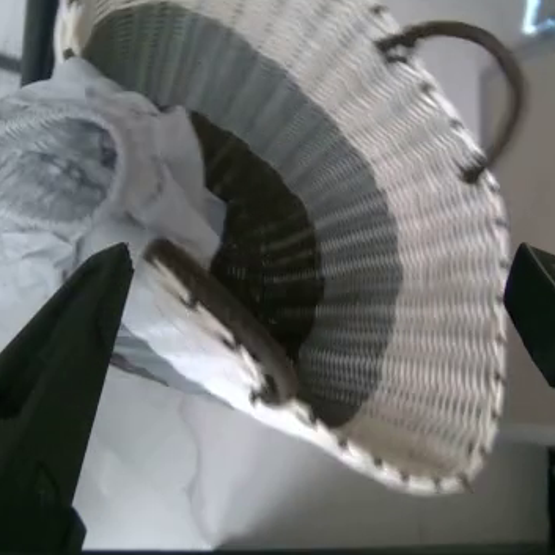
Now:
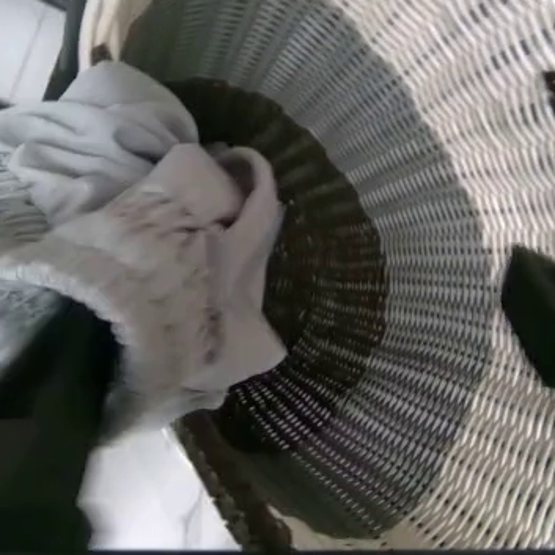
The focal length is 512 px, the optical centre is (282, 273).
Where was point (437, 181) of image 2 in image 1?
[334, 147]
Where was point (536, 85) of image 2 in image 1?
[373, 53]
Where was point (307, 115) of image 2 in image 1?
[226, 119]
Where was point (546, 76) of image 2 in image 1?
[376, 44]
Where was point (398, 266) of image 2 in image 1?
[324, 228]
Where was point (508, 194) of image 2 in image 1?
[384, 141]
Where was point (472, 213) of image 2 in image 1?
[365, 165]
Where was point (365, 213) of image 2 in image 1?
[290, 191]
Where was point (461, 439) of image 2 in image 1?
[391, 341]
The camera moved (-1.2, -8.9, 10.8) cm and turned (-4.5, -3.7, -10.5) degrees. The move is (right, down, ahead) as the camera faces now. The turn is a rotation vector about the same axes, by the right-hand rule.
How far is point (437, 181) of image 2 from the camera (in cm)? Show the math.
Match in image 1: (334, 147)
Lens distortion: small
Without the rotation = (334, 147) rotated by (4.5, 3.7, 10.5) degrees = (396, 117)
Shift in y = 117 - 181 = -64 px
Pixels from centre = 117 - 273 = -156 px
Depth = (focal length · move down - pixels from centre · move ahead) / shift = (512 · (-8.9) - (-156) · 10.8) / (-64) = (-4556.8 - (-1684.8)) / (-64) = -2872 / (-64) = 44.9 cm
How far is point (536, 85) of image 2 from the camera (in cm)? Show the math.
Match in image 1: (373, 53)
Lens distortion: small
Without the rotation = (373, 53) rotated by (4.5, 3.7, 10.5) degrees = (456, 24)
Shift in x = 456 - 536 = -80 px
Pixels from centre = 456 - 282 = 174 px
Depth = (focal length · move right - pixels from centre · move ahead) / shift = (512 · (-1.2) - 174 · 10.8) / (-80) = (-614.4 - 1879.2) / (-80) = -2493.6 / (-80) = 31.2 cm
